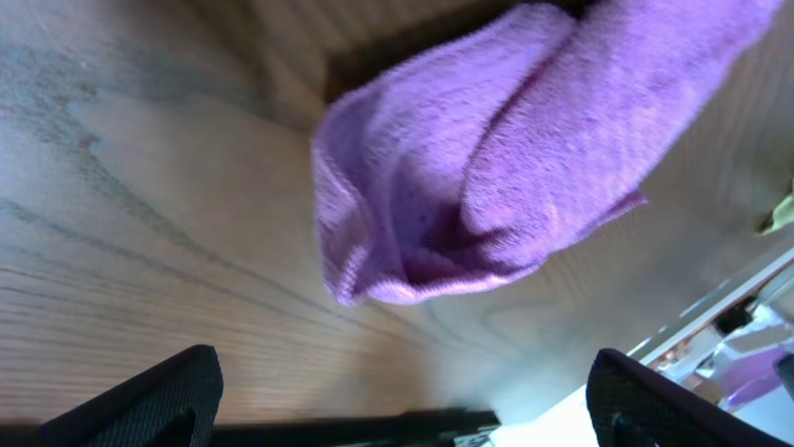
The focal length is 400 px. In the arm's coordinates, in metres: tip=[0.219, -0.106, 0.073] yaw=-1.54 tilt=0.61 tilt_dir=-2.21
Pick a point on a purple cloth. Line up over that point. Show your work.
Purple cloth: pixel (491, 149)
Going straight down, the gripper lands at: (283, 160)
Offset right in the image ≈ 0.082 m
Offset up in the image ≈ -0.010 m (as if seen from straight overhead; perspective puts the point's pixel above the landing spot)
Image right, in the arm's axes = (cos(yaw), sin(yaw)) = (cos(-1.54), sin(-1.54)) = (0.031, -1.000)
Image up, in the arm's axes = (-sin(yaw), cos(yaw)) = (1.000, 0.031)
Move = offset right * image right + offset up * image up = 0.082 * (0.031, -1.000) + (-0.010) * (1.000, 0.031) = (-0.007, -0.082) m
New position = tip + move = (0.219, -0.106) + (-0.007, -0.082) = (0.212, -0.188) m
Distance to move = sqrt((-0.007)^2 + (-0.082)^2) = 0.082 m
Lined up already (within 0.02 m)? 0.082 >= 0.02, so no
